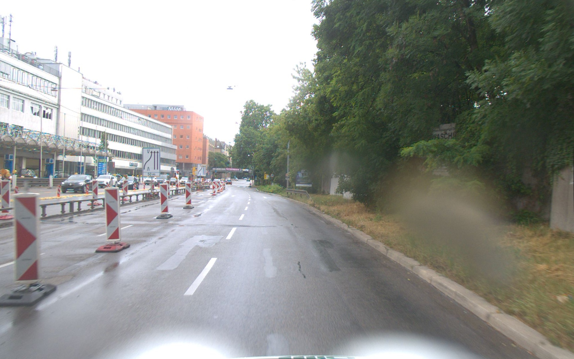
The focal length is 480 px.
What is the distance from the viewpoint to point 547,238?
8.67 metres

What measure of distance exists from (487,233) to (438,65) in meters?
6.30

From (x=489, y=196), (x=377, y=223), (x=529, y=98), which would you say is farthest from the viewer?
(x=377, y=223)

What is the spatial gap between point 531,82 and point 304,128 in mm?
20605

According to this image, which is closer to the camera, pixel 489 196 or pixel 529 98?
pixel 529 98

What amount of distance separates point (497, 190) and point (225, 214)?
11.7 meters

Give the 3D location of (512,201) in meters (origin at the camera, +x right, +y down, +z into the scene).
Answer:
(5.66, 0.61, 12.37)

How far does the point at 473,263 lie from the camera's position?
24.1ft

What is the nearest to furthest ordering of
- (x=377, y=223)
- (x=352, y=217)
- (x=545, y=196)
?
(x=545, y=196) < (x=377, y=223) < (x=352, y=217)

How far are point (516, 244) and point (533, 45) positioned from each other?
3.55 metres

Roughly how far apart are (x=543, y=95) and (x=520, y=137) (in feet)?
12.0

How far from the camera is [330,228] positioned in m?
15.6

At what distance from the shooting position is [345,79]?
18558 mm

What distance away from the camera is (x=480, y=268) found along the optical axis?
23.3 feet

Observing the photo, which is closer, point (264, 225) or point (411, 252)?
point (411, 252)

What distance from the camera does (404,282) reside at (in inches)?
291

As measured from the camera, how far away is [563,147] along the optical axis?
9730 millimetres

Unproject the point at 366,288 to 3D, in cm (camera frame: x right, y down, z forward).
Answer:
(107, 152, 685)

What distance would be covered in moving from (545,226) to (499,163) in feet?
9.16

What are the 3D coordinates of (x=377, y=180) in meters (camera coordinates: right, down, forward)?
(3.42, 0.13, 19.28)

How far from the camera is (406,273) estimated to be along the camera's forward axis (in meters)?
8.21

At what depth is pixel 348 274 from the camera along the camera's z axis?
7.99 meters

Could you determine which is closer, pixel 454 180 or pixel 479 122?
pixel 454 180
